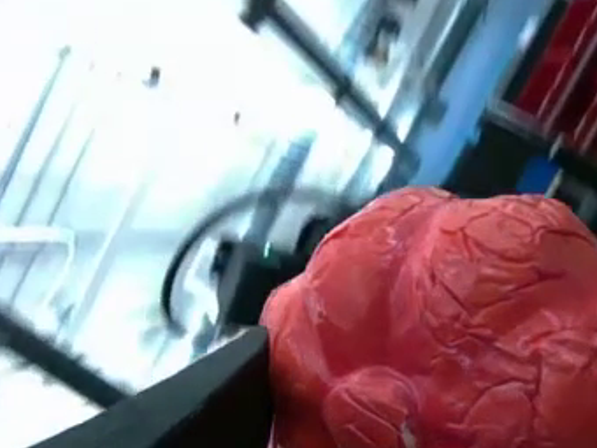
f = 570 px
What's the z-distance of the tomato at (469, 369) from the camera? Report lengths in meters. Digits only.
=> 0.077
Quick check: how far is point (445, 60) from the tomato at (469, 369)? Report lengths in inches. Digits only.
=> 194.7
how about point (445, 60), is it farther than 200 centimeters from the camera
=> Yes
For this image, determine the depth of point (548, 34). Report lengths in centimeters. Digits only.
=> 411.9
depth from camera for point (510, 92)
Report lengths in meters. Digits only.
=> 4.232
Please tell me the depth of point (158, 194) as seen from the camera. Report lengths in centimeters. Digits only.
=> 365.4
